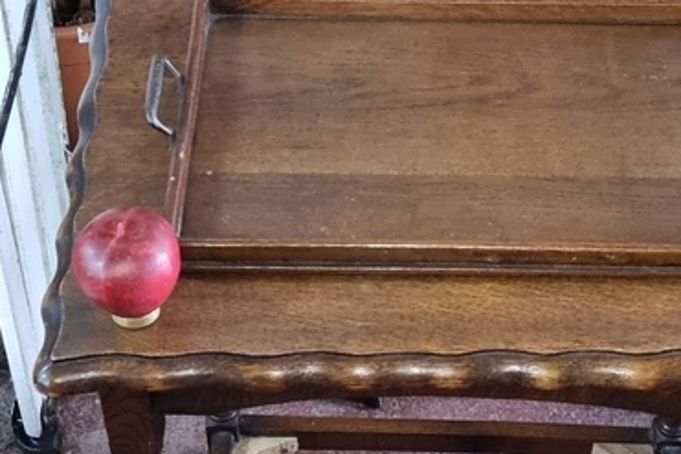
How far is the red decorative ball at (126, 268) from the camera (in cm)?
97.1
